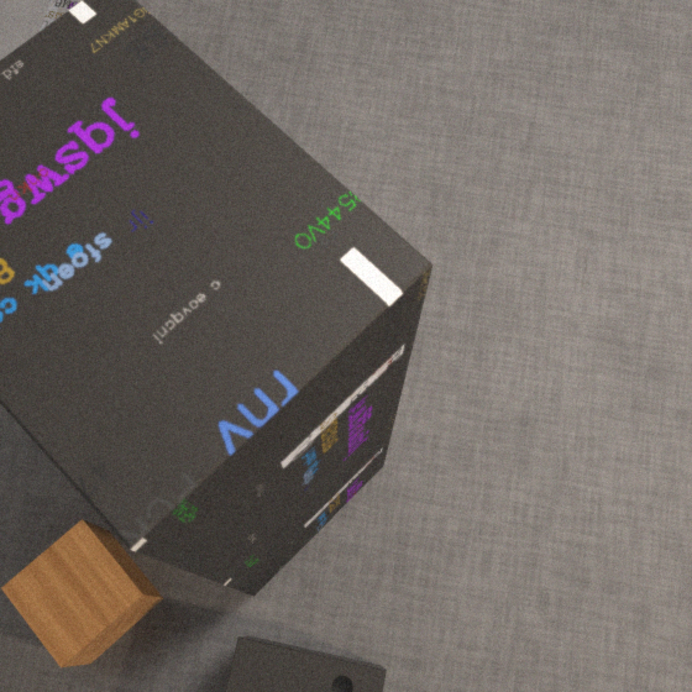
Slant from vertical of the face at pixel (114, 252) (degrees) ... 90
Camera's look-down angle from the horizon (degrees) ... 71
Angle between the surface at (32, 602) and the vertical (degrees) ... 90
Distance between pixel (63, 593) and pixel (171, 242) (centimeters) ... 24.2
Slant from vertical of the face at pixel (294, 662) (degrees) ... 90
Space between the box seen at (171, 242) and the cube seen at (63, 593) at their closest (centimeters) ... 3.1
